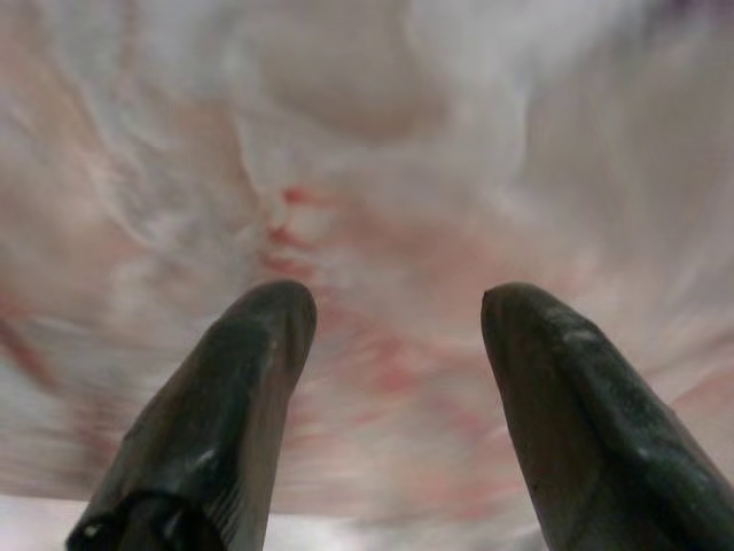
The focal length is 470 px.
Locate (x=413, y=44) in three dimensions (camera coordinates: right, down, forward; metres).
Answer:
(0.014, -0.068, 0.142)

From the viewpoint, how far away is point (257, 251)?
0.700ft

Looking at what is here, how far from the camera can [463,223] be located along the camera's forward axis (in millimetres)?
196

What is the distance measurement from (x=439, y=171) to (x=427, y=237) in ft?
0.115

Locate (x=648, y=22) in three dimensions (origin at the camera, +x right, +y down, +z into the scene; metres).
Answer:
(0.083, -0.071, 0.137)

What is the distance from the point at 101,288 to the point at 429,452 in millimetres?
296

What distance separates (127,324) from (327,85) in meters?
0.186

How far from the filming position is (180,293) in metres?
0.237

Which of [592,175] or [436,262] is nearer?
[592,175]

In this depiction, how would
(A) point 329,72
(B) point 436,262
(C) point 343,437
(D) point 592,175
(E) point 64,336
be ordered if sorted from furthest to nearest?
(C) point 343,437 > (E) point 64,336 > (B) point 436,262 > (D) point 592,175 > (A) point 329,72

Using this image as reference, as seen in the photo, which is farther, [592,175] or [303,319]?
[592,175]

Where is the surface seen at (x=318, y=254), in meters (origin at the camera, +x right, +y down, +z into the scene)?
(-0.023, -0.005, 0.214)

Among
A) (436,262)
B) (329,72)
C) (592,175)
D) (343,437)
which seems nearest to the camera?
(329,72)

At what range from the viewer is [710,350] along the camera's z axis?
10.74 inches

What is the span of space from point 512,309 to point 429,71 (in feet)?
0.307

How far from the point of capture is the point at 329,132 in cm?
16.6

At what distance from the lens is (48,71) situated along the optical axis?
15.2 centimetres

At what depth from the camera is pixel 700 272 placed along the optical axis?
0.721 ft

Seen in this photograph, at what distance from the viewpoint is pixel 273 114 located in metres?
0.161

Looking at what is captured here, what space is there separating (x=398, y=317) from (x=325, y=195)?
89 mm

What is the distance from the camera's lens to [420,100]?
0.156 meters

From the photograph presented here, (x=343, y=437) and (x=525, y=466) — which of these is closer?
(x=525, y=466)

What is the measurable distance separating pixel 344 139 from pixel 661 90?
10.7cm
